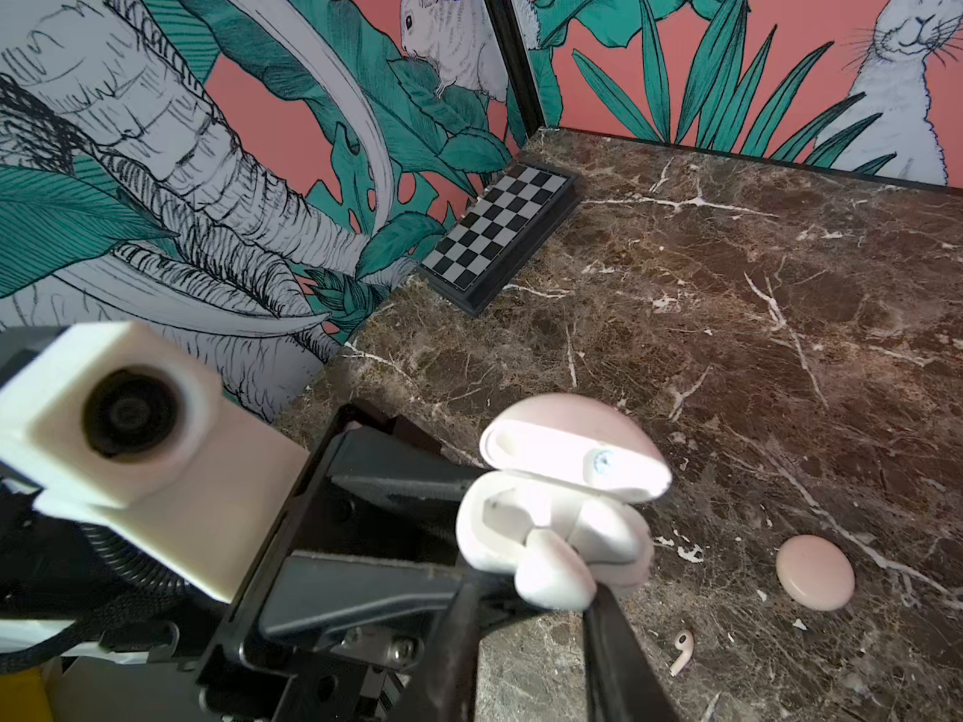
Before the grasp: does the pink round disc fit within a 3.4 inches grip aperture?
Yes
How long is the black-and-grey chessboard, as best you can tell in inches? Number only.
9.8
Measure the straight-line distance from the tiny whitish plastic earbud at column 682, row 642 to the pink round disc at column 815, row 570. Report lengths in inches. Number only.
4.5
